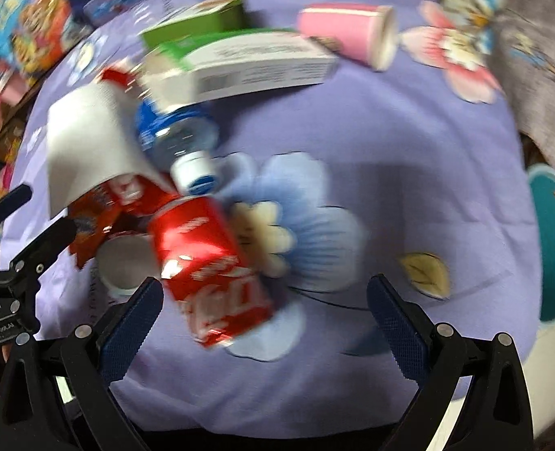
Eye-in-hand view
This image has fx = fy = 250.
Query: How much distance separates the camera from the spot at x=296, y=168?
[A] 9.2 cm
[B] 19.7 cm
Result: B
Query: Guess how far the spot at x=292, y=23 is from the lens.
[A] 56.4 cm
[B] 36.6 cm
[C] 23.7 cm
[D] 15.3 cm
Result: C
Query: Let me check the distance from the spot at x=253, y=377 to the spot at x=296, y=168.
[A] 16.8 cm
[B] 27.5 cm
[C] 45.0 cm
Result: A
